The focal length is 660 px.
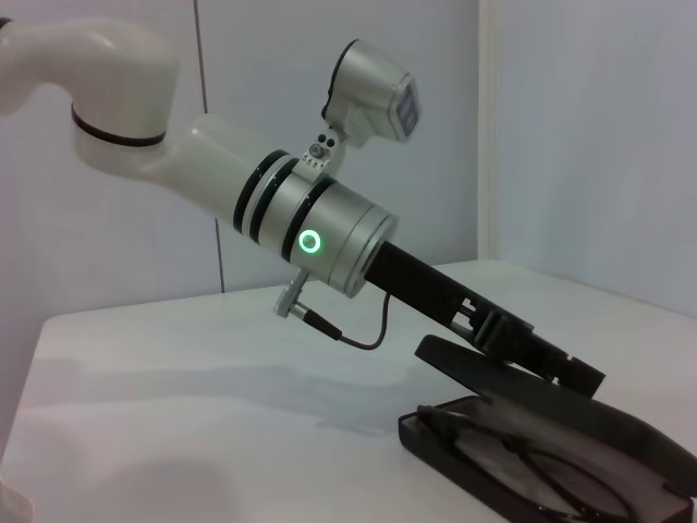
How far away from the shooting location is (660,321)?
0.64 m

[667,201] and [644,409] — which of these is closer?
[644,409]

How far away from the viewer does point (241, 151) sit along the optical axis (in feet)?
1.26

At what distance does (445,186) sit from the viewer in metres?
0.92

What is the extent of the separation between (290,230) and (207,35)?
0.45 meters

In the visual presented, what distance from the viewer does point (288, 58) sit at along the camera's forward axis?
785 millimetres

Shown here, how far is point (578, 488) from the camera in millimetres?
352

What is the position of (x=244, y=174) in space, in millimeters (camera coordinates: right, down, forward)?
(-64, -51, 381)

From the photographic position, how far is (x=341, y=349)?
0.61 meters

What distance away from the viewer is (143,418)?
1.582ft

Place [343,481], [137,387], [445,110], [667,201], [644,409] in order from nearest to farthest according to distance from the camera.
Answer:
[343,481]
[644,409]
[137,387]
[667,201]
[445,110]

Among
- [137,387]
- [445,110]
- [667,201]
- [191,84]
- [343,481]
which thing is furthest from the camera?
[445,110]

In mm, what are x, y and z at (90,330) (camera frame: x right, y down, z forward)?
(-275, 70, 690)

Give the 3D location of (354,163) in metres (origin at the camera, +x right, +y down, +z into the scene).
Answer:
(-0.002, -0.129, 0.854)

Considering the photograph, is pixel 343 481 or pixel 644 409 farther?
pixel 644 409

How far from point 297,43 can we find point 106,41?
1.556 ft

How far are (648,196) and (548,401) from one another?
1.230 ft

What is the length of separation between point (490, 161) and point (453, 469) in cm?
59.8

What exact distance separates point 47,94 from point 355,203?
46.5cm

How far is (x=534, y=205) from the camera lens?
0.84m

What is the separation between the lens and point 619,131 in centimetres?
69.2

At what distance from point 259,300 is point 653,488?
20.46 inches

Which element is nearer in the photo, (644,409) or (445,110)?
(644,409)
